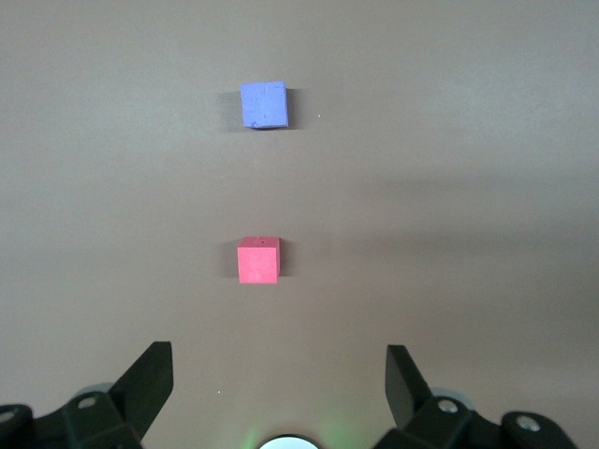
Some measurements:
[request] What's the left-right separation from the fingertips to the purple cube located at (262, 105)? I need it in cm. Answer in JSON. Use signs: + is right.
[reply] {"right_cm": -4.6}
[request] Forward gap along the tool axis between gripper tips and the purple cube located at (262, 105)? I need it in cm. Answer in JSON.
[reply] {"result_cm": 36.3}
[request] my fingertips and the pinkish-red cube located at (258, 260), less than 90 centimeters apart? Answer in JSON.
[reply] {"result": true}
